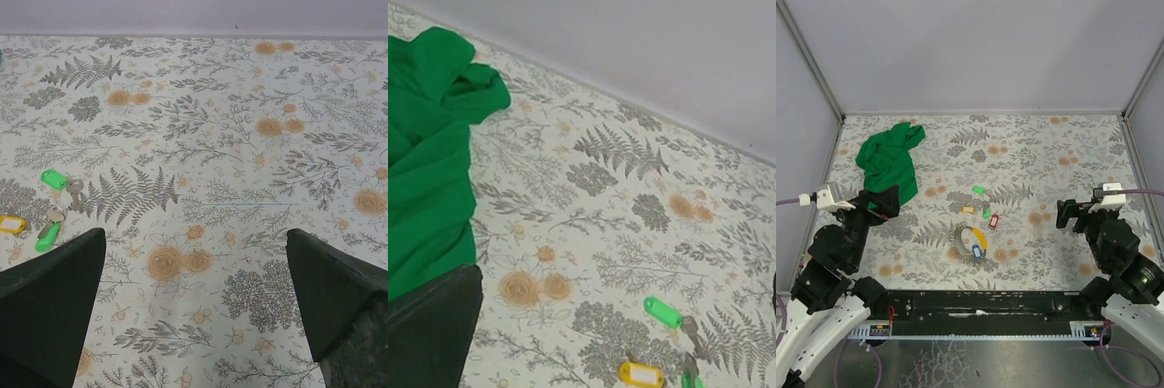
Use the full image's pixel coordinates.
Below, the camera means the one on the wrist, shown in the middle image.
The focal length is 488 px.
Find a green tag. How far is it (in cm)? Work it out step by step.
Location: (664, 312)
Endpoints: (644, 300), (680, 324)
Apparent size = sqrt((680 - 644)**2 + (324 - 300)**2) = 43 px
Physical size ~ 4.9 cm
Depth = focal length * physical size / apparent size = 488 * 4.9 / 43 = 55.6 cm
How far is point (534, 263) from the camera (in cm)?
49.5
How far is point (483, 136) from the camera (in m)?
0.56
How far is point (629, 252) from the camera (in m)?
0.57
